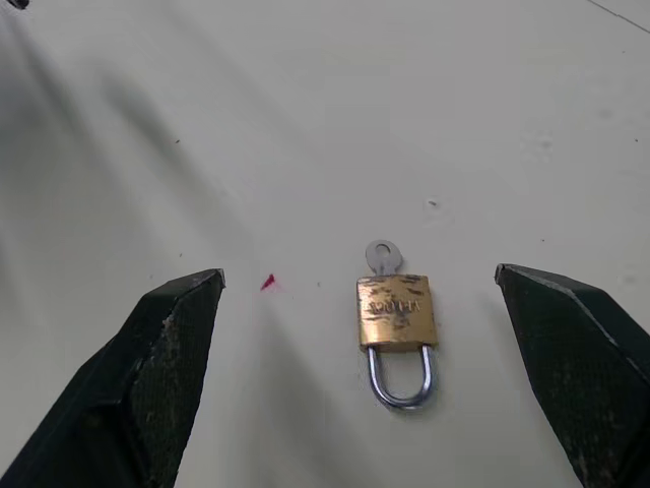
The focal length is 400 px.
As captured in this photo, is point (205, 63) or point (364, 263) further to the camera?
point (205, 63)

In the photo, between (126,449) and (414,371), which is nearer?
(126,449)

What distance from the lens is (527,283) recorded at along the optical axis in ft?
0.290

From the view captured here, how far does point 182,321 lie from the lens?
0.247ft

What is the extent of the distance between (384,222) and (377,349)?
0.167 feet

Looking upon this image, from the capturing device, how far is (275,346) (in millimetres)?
136

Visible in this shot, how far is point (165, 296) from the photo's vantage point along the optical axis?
7.6cm

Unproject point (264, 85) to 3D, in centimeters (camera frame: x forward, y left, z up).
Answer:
(19.9, 2.8, 7.9)

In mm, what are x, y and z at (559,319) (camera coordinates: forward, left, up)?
(76, -46, -14)

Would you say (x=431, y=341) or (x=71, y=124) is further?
(x=71, y=124)

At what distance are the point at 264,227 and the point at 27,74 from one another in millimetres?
175

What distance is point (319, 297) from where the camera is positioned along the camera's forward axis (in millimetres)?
144

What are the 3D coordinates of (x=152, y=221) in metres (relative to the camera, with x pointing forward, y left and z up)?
(0.165, 0.070, 0.009)

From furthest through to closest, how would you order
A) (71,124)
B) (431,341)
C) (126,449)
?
(71,124) > (431,341) > (126,449)

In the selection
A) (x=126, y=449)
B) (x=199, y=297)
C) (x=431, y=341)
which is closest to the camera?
(x=126, y=449)

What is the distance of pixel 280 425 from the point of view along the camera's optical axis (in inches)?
4.81

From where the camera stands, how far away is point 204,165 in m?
0.178

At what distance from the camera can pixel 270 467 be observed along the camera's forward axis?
0.379 ft

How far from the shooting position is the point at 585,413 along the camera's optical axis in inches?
2.67

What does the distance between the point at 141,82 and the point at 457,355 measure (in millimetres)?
200

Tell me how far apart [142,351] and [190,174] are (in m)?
0.126

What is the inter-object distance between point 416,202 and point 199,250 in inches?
3.46

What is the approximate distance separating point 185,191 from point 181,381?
0.372ft
